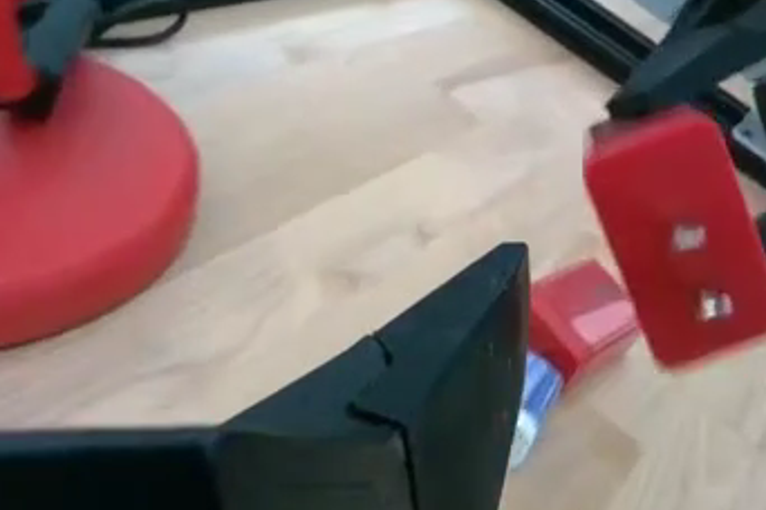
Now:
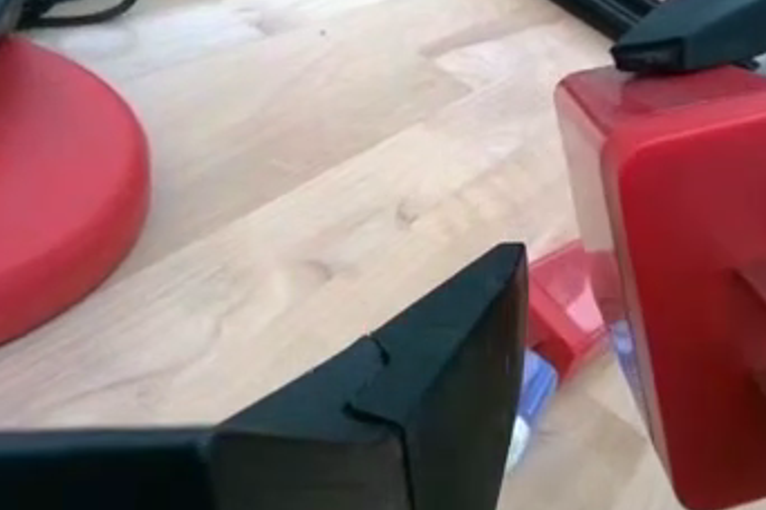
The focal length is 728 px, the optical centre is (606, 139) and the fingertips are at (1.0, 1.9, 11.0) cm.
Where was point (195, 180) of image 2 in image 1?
[236, 192]
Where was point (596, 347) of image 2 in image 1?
[598, 358]
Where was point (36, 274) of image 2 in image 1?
[101, 268]
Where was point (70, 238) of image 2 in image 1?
[126, 239]
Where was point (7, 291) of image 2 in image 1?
[75, 283]
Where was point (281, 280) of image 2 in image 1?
[311, 287]
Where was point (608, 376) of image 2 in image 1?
[605, 388]
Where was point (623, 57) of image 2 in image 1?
[614, 108]
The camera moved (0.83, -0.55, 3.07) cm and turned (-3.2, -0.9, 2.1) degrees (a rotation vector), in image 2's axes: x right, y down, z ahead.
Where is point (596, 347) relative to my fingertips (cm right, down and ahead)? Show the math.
Same point in image 1: (598, 358)
Lens distortion: small
Without the rotation = (598, 358) rotated by (3.2, 0.9, -2.1) degrees = (617, 314)
Disparity in y = 314 - 347 = -33 px
Pixels from centre = 314 - 139 = 175 px
Depth = (focal length * move down - pixels from centre * move ahead) / disparity = (728 * (-0.55) - 175 * 3.07) / (-33) = (-400.4 - 537.25) / (-33) = -937.65 / (-33) = 28.4 cm
Right of the camera = (x - centre x) * depth / focal length = (596 - 606) * 28.4 / 728 = -0.4 cm
Down from the camera = (y - centre y) * depth / focal length = (347 - 139) * 28.4 / 728 = 8.1 cm
From the fingertips = (right, down, depth) - fingertips = (-0.4, 8.1, 28.4) - (1.0, 1.9, 11.0) = (-1.4, 6.2, 17.4) cm
Between the fingers? no
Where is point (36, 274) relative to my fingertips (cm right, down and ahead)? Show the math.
Same point in image 1: (101, 268)
Lens distortion: small
Without the rotation = (101, 268) rotated by (3.2, 0.9, -2.1) degrees = (126, 243)
Disparity in x = 126 - 36 = 90 px
Pixels from centre = 126 - 606 = -480 px
Depth = (focal length * move right - pixels from centre * move ahead) / disparity = (728 * 0.83 - (-480) * 3.07) / 90 = (604.24 - (-1473.6)) / 90 = 2077.84 / 90 = 23.1 cm
Right of the camera ~ -18.4 cm
Down from the camera ~ 4.3 cm
From the fingertips = (right, down, depth) - fingertips = (-18.4, 4.3, 23.1) - (1.0, 1.9, 11.0) = (-19.4, 2.4, 12.1) cm
Between the fingers? no
